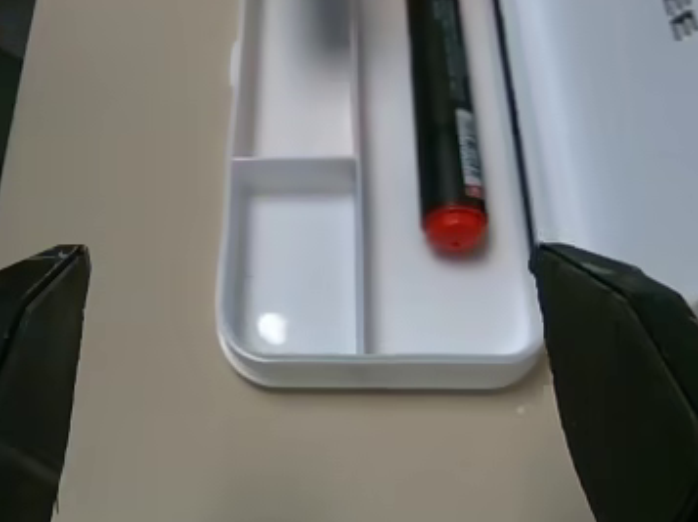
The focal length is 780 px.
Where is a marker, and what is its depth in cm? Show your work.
Position in the image: (450, 169)
Opposite edges: (412, 92), (469, 85)
Apparent size = √((469 - 412)² + (92 - 85)²) = 57 px
Physical size ≈ 1.6 cm
Distance = focal length · physical size / apparent size = 780 · 1.6 / 57 = 21.9 cm
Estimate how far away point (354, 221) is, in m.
0.22
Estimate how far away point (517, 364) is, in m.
0.19
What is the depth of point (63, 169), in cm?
24.4
